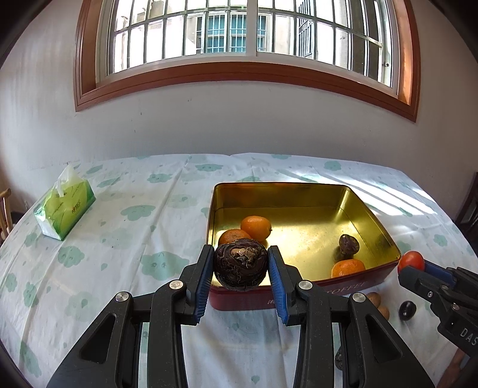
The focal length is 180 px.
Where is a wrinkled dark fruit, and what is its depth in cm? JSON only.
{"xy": [241, 263], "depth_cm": 10.6}
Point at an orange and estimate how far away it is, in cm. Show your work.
Pixel: (257, 226)
Endpoints: (246, 217), (268, 235)
Span in the image = sqrt((268 - 246)^2 + (235 - 217)^2) = 28 px
Actual span: about 3.8 cm
Distance = focal length * actual span / span in the image = 180 * 3.8 / 28 = 24.4 cm
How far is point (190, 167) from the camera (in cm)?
43.7
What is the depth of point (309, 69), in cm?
45.2
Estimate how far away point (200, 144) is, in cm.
62.0
